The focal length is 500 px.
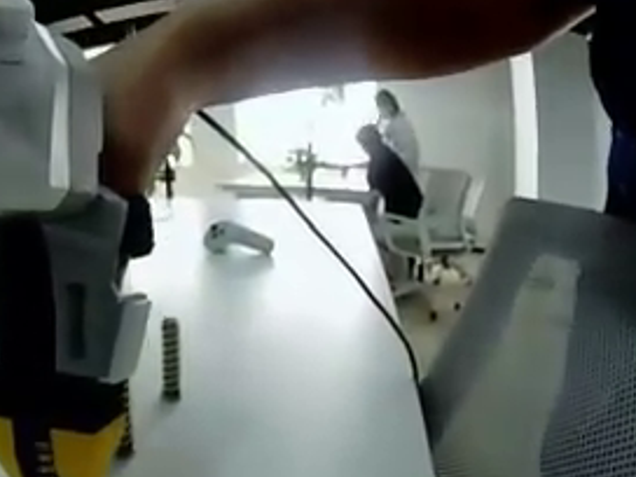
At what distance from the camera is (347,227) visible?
4.222 feet

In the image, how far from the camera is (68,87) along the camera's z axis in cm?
13.5

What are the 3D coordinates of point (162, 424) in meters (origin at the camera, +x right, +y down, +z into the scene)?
(-0.099, 0.121, 0.294)

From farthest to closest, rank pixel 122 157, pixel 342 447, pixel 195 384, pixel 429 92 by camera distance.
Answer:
pixel 429 92, pixel 195 384, pixel 342 447, pixel 122 157

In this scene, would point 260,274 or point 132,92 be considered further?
point 260,274

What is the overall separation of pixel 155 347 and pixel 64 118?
0.332 m

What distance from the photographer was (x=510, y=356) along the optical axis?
1.018 feet

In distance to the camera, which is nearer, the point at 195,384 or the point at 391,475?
the point at 391,475

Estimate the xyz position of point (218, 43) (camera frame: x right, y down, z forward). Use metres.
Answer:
(-0.037, -0.087, 0.205)

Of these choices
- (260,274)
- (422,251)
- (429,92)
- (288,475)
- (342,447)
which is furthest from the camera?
(429,92)

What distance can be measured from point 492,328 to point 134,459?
0.258 meters

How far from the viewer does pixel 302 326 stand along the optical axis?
51.4 cm

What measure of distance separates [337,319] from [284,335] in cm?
8.8

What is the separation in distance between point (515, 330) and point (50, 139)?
298 millimetres

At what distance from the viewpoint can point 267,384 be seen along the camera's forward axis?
1.205 feet

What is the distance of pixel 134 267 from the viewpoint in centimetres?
75.0

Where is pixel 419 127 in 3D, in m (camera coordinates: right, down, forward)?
(1.097, -1.152, 4.995)

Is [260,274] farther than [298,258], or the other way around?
[298,258]

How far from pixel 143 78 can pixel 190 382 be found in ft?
0.822

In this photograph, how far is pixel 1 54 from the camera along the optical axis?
106 millimetres

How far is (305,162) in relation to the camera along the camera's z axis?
14.500ft

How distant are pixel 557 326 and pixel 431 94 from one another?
5.049 meters

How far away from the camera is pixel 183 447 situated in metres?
0.268
